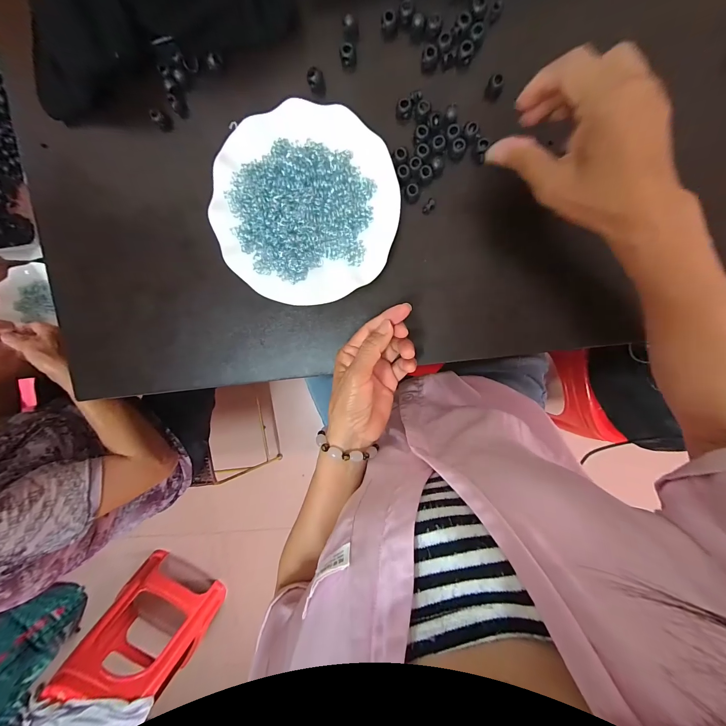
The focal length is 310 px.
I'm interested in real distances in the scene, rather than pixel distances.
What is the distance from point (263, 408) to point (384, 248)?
86.7 centimetres

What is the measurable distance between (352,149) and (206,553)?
1.42 meters

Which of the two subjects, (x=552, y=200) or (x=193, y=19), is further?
(x=193, y=19)

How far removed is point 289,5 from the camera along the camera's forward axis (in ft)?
0.97

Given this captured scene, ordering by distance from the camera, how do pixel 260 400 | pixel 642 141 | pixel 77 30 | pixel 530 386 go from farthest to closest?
1. pixel 260 400
2. pixel 530 386
3. pixel 77 30
4. pixel 642 141

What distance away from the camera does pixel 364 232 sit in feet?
1.04

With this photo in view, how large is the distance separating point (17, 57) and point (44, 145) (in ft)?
0.26

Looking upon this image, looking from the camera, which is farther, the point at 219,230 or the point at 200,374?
the point at 200,374

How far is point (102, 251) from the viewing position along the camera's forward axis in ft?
1.11

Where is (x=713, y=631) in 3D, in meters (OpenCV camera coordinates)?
(0.082, 0.063, 0.073)

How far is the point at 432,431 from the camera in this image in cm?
32.9

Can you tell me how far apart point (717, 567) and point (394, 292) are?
30.6cm

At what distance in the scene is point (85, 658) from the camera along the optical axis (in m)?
0.88

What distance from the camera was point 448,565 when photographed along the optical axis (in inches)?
7.85

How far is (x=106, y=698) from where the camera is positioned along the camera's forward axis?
0.83m

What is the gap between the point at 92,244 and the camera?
13.22 inches

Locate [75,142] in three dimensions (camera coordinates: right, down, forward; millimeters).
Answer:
(-303, -232, 331)

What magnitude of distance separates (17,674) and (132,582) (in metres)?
0.40

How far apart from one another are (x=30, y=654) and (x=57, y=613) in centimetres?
11.3

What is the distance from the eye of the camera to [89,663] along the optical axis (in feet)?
2.89

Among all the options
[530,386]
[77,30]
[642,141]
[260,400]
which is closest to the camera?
[642,141]

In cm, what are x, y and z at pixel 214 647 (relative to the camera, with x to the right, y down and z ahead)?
(-53.7, 103.0, 113.5)

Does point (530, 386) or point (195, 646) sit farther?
point (195, 646)
